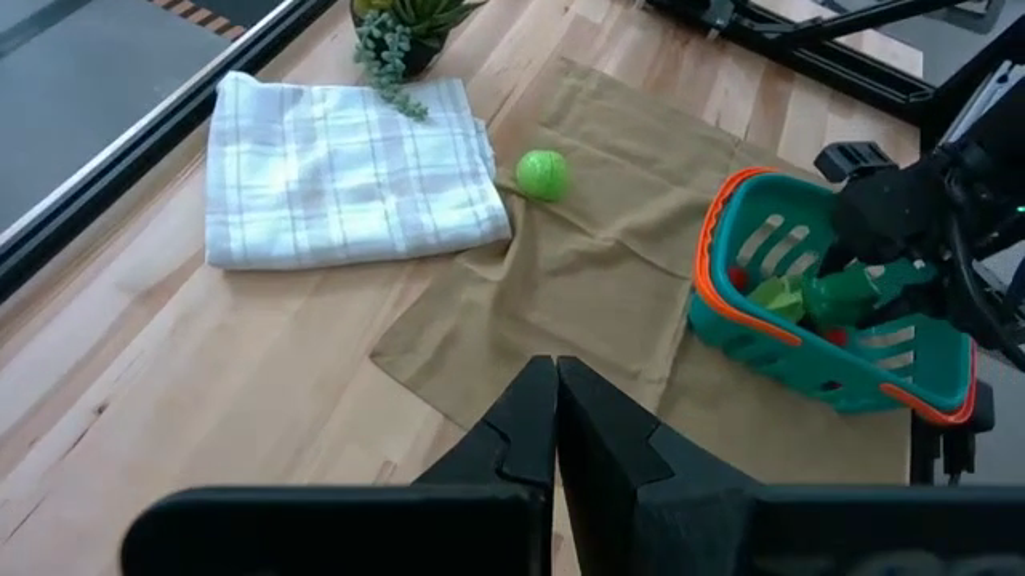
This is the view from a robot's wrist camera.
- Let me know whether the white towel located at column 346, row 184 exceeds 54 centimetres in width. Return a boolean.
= false
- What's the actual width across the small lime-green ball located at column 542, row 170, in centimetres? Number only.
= 5.1
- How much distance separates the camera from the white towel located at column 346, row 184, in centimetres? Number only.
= 46.1
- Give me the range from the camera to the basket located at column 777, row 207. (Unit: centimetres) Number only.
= 47.7
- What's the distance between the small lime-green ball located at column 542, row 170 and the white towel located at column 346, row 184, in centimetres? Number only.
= 17.9
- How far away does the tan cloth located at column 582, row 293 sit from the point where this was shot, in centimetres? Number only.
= 47.8
